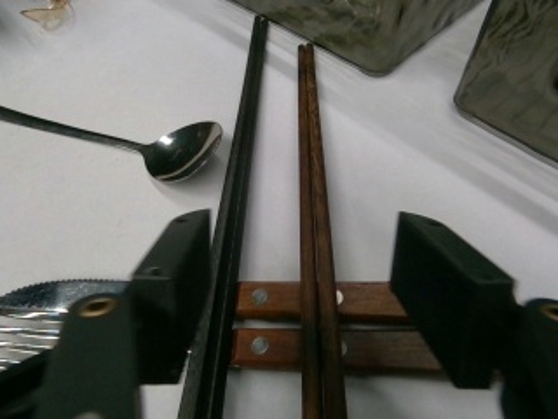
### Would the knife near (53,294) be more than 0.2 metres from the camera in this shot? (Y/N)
N

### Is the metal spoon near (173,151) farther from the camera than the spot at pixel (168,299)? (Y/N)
Y

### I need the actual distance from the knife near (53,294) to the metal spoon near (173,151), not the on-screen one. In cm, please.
About 8.2 centimetres

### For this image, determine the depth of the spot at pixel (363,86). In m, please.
About 0.206 metres

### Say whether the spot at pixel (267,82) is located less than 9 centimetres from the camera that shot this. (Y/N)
N

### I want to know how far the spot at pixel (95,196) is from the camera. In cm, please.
About 18.4 centimetres

